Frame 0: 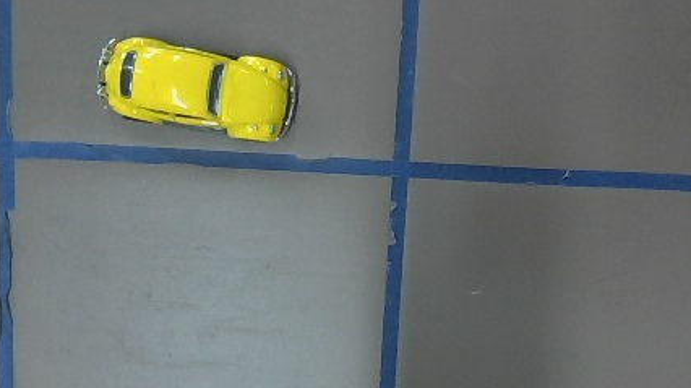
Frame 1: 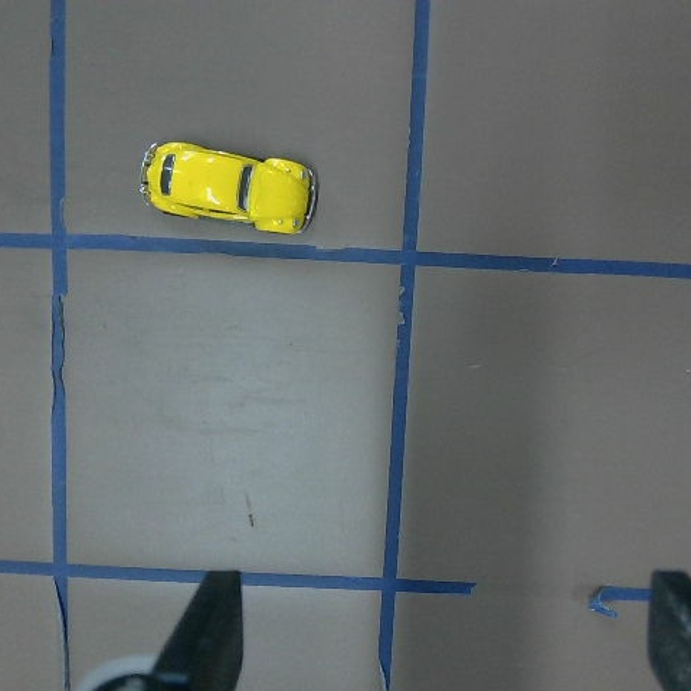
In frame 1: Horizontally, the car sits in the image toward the left.
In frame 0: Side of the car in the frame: left.
